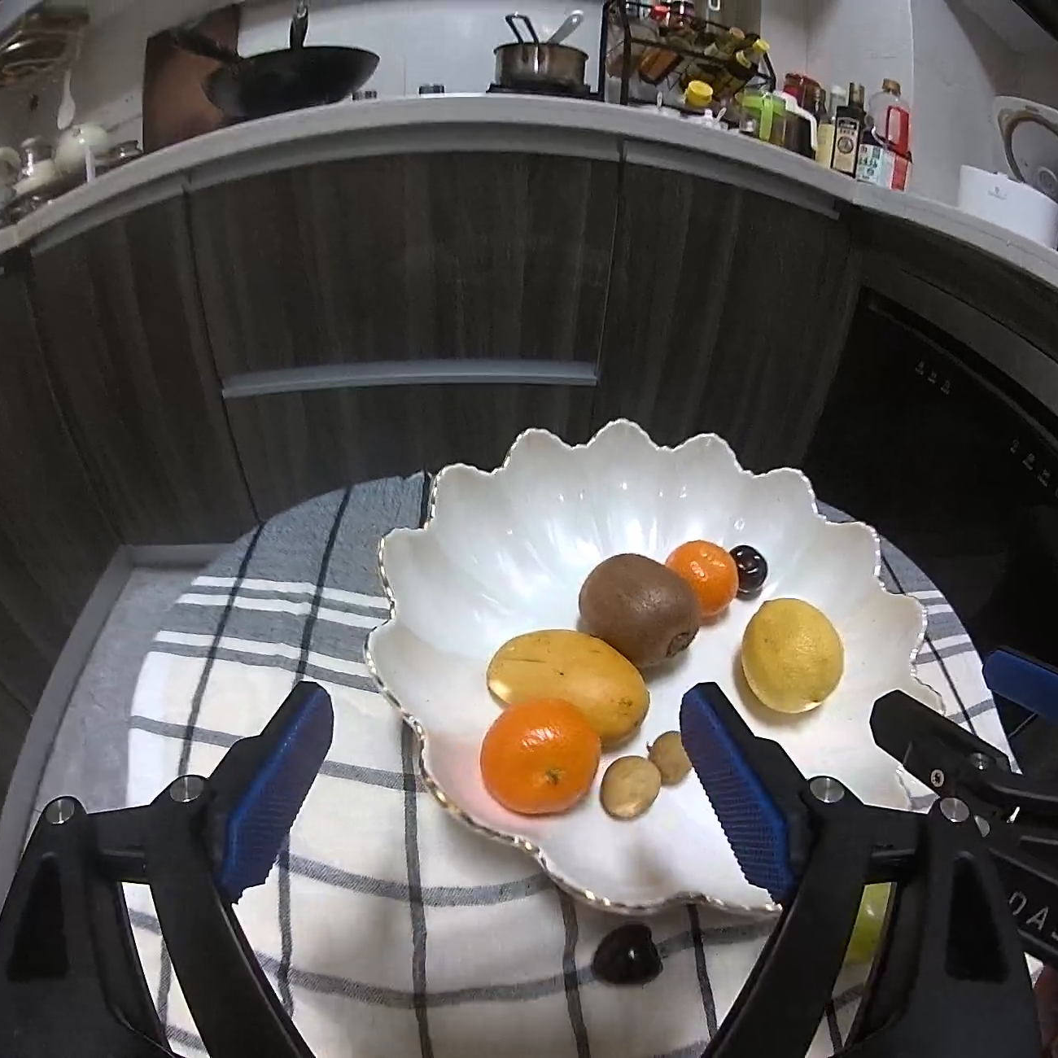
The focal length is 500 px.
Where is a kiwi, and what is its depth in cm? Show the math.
Location: (636, 604)
Edges: (589, 574), (690, 642)
Apparent size = √((690 - 589)² + (642 - 574)²) = 122 px
Actual size ≈ 6.1 cm
Distance from the camera = focal length × actual size / apparent size = 500 × 6.1 / 122 = 25.0 cm
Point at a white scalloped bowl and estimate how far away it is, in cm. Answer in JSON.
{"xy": [500, 560], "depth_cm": 28.6}
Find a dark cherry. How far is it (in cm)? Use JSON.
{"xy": [627, 956], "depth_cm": 14.0}
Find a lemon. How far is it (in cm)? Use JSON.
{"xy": [789, 640], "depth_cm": 20.9}
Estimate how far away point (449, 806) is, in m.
0.142
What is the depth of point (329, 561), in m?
0.314
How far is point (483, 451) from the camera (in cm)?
78.4
